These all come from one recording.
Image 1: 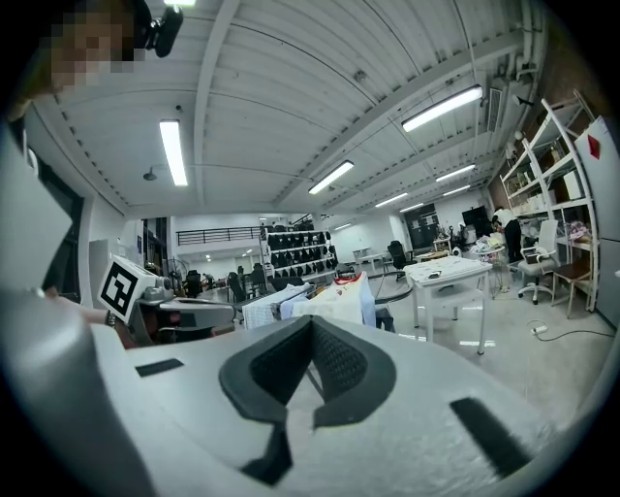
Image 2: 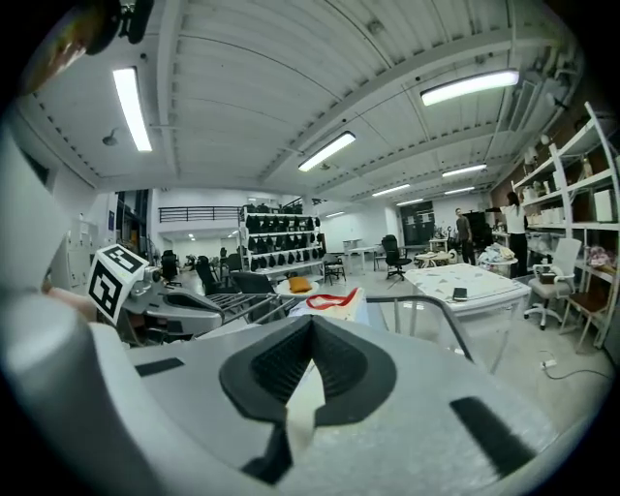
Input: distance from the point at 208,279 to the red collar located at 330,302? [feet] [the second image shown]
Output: 8.6
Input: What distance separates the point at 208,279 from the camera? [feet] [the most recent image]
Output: 7.4
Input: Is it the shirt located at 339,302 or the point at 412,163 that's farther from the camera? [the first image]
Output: point at 412,163
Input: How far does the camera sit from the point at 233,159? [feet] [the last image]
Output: 8.0
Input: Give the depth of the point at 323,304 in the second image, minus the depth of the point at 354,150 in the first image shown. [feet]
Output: -6.4
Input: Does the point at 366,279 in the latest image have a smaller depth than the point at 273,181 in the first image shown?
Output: No
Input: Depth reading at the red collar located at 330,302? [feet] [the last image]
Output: 1.7
